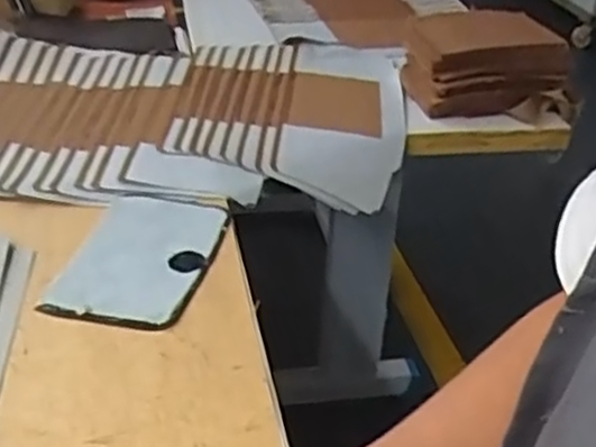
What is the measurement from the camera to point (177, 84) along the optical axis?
1.199 meters

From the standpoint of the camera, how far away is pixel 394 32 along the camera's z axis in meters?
1.375

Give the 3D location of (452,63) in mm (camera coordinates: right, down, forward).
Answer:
(213, -220, 1095)

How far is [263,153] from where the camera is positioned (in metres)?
1.038

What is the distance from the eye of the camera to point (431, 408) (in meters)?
0.371

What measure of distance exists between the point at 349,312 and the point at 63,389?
2.959 ft

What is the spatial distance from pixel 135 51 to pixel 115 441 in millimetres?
771

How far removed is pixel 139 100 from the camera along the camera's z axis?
1.136 meters

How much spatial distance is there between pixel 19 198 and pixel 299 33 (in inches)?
24.21

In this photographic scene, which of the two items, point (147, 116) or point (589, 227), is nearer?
point (589, 227)

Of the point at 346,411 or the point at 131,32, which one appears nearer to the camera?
the point at 131,32

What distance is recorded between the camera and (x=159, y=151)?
1014mm

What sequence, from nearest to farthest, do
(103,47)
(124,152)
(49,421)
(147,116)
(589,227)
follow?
(589,227), (49,421), (124,152), (147,116), (103,47)

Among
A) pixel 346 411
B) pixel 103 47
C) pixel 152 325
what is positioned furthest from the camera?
pixel 346 411

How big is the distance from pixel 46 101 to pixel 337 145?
0.419 meters

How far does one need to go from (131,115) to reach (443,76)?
0.435 metres

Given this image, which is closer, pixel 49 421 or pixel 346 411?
pixel 49 421

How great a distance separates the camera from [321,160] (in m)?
1.064

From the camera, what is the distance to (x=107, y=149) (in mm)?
1001

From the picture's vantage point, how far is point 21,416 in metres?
0.652

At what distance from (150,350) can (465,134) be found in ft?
2.003

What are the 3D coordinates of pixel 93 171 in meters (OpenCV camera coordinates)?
(-0.240, -0.061, 0.957)

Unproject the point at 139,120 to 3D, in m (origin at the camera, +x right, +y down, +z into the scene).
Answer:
(-0.219, -0.142, 1.124)
